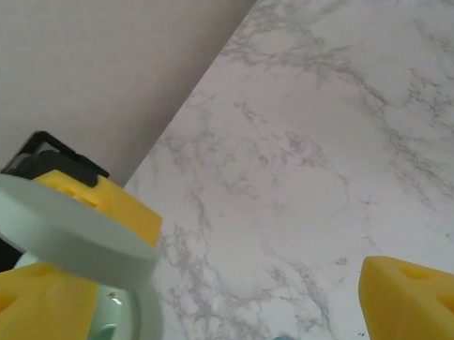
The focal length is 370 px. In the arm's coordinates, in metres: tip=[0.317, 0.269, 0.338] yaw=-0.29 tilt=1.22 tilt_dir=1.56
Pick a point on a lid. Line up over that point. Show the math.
Lid: pixel (58, 226)
Where the gripper would land: below the image
Offset right in the image ≈ -0.016 m
Offset up in the image ≈ 0.001 m
Image right, in the arm's axes = (cos(yaw), sin(yaw)) = (cos(-0.29), sin(-0.29)) = (0.958, -0.286)
Image up, in the arm's axes = (-sin(yaw), cos(yaw)) = (0.286, 0.958)
Move = offset right × image right + offset up × image up = -0.016 × (0.958, -0.286) + 0.001 × (0.286, 0.958) = (-0.015, 0.006) m
Target = tip + move = (0.317, 0.269) + (-0.015, 0.006) = (0.302, 0.275) m
Distance to move = √((-0.015)² + 0.006²) = 0.016 m
Lined up to begin with (within 0.02 m)? 0.016 < 0.02, so yes
